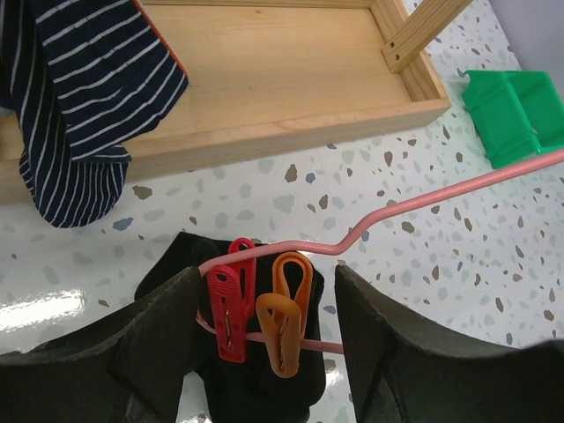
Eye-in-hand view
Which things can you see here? Clips, a pink hanger-like rod, black fabric, striped cloth, a wooden frame, a green basket and dark gripper fingers.
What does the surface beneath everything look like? It is a pale, glossy surface with a scattered pattern of grey and brown speckles.
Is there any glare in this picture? Yes, bright light is reflecting off the shiny surface at the lower left.
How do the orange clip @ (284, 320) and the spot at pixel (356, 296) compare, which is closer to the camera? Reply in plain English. That would be the spot at pixel (356, 296).
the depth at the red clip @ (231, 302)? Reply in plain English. The red clip @ (231, 302) sits about 160 millimeters away.
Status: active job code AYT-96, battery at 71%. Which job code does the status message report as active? The active job code is AYT-96.
